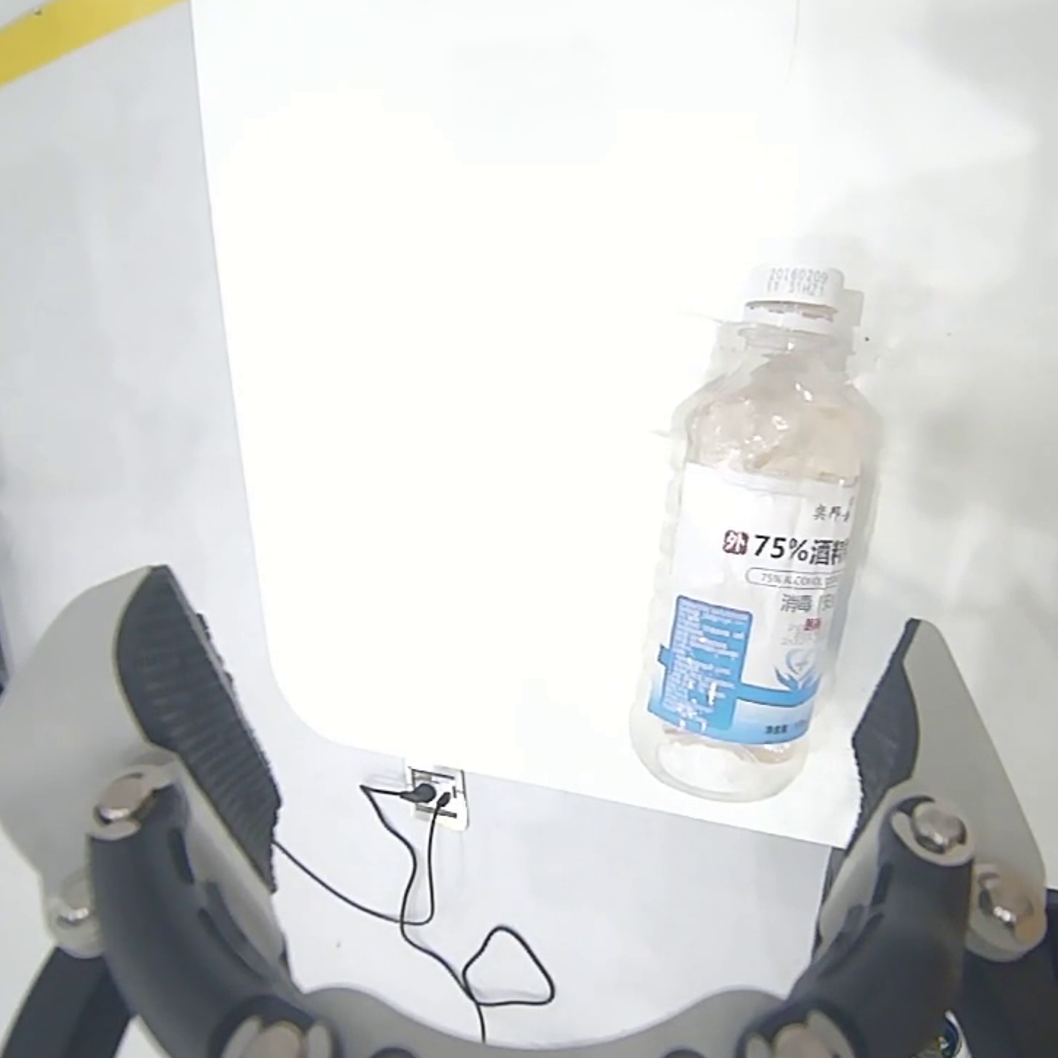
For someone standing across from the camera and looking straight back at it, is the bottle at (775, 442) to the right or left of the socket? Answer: left
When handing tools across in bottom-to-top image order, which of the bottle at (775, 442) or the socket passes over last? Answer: the bottle
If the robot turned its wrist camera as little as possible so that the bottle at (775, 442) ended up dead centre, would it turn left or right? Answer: right
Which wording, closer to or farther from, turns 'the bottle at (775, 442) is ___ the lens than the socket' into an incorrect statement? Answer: farther from
